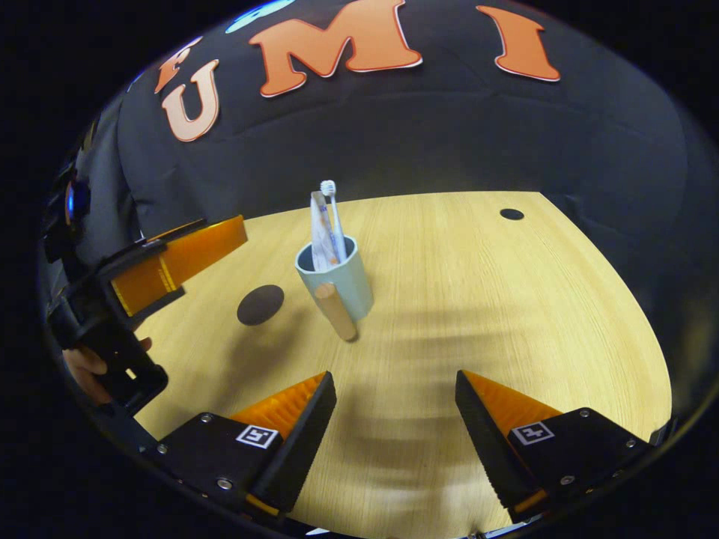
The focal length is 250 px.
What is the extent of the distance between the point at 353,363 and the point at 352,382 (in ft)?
0.08

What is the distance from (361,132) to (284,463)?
55.8cm

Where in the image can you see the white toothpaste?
[320, 231]

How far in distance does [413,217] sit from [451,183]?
157mm

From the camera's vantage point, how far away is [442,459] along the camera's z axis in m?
0.14

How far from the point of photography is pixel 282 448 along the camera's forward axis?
66 mm

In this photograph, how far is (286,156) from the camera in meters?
0.51

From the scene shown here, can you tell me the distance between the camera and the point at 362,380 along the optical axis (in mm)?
221

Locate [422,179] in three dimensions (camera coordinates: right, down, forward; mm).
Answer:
(137, -237, 518)

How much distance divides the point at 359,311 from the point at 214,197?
2.050ft

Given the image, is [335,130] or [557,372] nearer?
[557,372]

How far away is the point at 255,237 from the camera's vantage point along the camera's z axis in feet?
1.83

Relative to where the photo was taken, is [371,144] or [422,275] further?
[371,144]

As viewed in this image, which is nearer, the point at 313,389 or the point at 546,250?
the point at 313,389

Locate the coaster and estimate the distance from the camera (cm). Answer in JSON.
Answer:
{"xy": [261, 305], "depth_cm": 35.3}

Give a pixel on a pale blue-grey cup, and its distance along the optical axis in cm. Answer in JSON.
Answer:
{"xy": [335, 280], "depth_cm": 23.2}

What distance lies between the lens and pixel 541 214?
15.47 inches

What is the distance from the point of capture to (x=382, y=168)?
51.0 centimetres

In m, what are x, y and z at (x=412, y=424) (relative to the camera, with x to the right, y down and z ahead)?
(0.043, 0.152, 0.171)

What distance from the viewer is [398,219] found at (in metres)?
0.47
